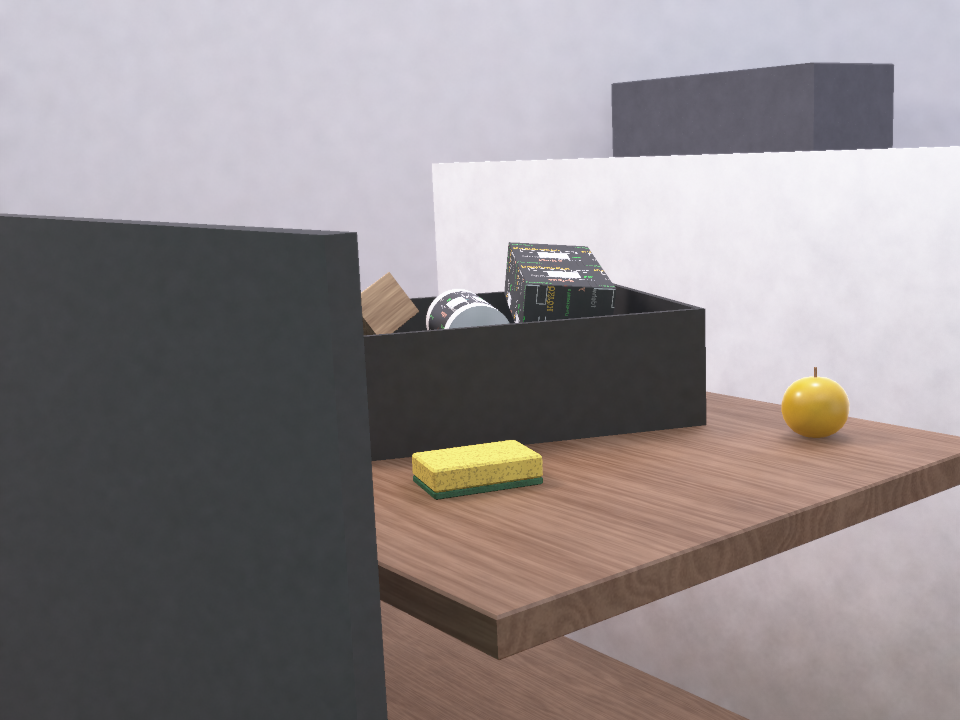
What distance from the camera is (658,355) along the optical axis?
1157 millimetres

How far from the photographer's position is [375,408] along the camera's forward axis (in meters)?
1.094

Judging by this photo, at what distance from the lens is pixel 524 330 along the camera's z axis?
1118 millimetres

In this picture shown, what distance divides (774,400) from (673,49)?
2692 millimetres

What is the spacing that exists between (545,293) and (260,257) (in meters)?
0.541

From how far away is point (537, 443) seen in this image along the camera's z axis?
114.0 cm

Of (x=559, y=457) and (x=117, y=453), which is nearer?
(x=117, y=453)

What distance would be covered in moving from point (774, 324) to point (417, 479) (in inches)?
32.96

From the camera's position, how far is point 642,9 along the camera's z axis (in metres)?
4.101

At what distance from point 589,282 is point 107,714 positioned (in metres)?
0.613

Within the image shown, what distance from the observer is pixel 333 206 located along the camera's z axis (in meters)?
4.350

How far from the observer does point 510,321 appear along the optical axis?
4.520 ft

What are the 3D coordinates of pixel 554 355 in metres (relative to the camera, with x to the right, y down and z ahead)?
(0.073, -0.004, 1.130)

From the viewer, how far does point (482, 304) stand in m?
1.147

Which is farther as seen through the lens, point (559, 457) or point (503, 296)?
point (503, 296)

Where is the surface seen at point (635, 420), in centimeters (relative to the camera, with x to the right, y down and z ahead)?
(15.6, 6.1, 116.2)

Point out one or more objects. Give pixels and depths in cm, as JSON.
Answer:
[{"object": "box", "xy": [556, 283], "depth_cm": 117.4}]
